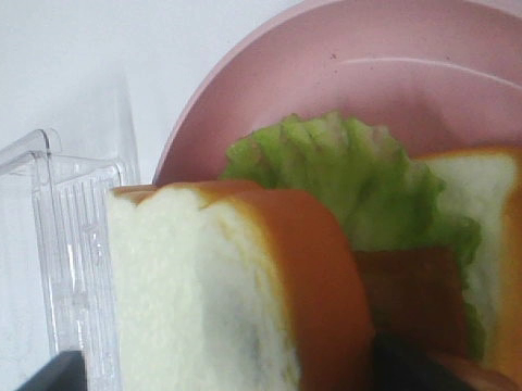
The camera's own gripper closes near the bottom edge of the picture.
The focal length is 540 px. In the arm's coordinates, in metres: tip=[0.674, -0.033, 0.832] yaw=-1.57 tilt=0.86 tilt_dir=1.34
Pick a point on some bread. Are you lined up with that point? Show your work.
Bread: pixel (245, 326)
Where the gripper would land if lowered straight down: (221, 380)
Offset right in the picture ≈ 0.008 m
Offset up in the picture ≈ 0.014 m
Picture right, in the arm's axes = (cos(yaw), sin(yaw)) = (cos(-1.57), sin(-1.57)) = (0.001, -1.000)
Picture up, in the arm's axes = (-sin(yaw), cos(yaw)) = (1.000, 0.001)
Move = offset right * picture right + offset up * picture up = 0.008 * (0.001, -1.000) + 0.014 * (1.000, 0.001) = (0.014, -0.008) m
New position = tip + move = (0.674, -0.033) + (0.014, -0.008) = (0.688, -0.041) m
Length of the move = sqrt(0.014^2 + (-0.008)^2) = 0.016 m
Lined up (within 0.02 m)? 0.016 < 0.02, so yes
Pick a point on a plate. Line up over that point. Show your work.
Plate: pixel (452, 73)
Where the gripper would land if lowered straight down: (221, 380)
Offset right in the picture ≈ 0.008 m
Offset up in the picture ≈ 0.071 m
Picture right, in the arm's axes = (cos(yaw), sin(yaw)) = (cos(-1.57), sin(-1.57)) = (0.001, -1.000)
Picture up, in the arm's axes = (-sin(yaw), cos(yaw)) = (1.000, 0.001)
Move = offset right * picture right + offset up * picture up = 0.008 * (0.001, -1.000) + 0.071 * (1.000, 0.001) = (0.071, -0.008) m
New position = tip + move = (0.674, -0.033) + (0.071, -0.008) = (0.745, -0.041) m
Length of the move = sqrt(0.071^2 + (-0.008)^2) = 0.071 m
Already lined up (within 0.02 m)? 0.071 >= 0.02, so no
